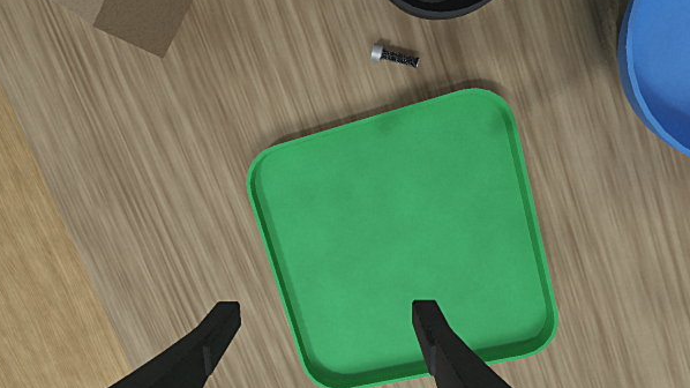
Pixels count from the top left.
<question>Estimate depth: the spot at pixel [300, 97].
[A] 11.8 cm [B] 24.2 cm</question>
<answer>B</answer>
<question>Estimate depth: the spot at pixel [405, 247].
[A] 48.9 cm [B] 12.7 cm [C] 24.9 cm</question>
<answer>C</answer>
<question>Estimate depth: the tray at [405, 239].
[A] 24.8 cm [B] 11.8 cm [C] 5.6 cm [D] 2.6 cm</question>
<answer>A</answer>
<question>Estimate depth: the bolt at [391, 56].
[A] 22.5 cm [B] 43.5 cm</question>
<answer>A</answer>
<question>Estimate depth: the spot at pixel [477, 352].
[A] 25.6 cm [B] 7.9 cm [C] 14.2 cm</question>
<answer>A</answer>
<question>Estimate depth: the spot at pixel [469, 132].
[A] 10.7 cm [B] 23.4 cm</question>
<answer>B</answer>
